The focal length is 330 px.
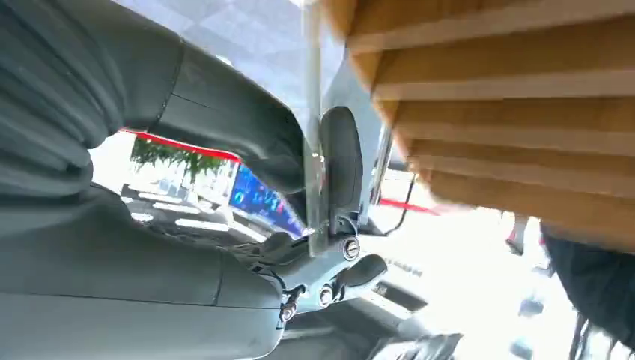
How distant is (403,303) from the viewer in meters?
5.640

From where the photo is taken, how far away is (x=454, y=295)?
516.0 cm

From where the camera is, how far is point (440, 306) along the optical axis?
5255mm

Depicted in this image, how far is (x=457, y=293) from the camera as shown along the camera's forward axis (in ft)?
16.885

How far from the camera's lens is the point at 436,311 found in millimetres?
5282

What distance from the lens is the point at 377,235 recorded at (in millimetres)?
1417

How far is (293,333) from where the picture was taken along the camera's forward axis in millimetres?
5017
